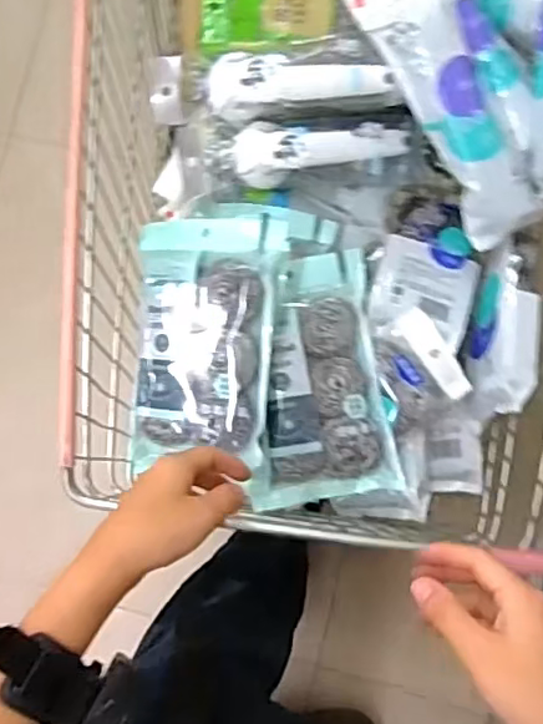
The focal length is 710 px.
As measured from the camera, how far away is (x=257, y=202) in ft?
2.629

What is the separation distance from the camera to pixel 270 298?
2.211 ft

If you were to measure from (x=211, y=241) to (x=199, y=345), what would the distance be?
0.103 metres

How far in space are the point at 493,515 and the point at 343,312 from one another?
0.867 feet

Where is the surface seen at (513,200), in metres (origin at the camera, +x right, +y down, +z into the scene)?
(0.235, -0.160, 0.727)

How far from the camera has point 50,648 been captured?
355 mm

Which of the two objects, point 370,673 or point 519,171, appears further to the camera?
point 370,673

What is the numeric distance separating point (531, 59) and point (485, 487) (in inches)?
17.38

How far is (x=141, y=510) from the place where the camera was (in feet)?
1.353

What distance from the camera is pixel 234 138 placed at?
28.97 inches

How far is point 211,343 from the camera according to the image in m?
0.690

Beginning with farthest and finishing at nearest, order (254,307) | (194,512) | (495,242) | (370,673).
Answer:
1. (370,673)
2. (495,242)
3. (254,307)
4. (194,512)

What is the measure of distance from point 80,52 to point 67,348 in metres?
0.220

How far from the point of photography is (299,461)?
0.710 m

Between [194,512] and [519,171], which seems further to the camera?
[519,171]

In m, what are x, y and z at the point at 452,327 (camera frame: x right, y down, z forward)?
(0.183, -0.036, 0.757)

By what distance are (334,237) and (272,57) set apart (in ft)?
0.635

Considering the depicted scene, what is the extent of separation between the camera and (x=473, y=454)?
80.2cm

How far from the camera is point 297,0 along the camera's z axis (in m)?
0.765

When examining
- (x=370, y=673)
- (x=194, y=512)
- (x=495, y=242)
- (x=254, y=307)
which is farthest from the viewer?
(x=370, y=673)

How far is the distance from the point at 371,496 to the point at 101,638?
21.82 inches

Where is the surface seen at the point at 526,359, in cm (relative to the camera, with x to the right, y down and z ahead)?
(24.3, -0.3, 71.9)

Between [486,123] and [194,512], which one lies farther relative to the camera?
[486,123]
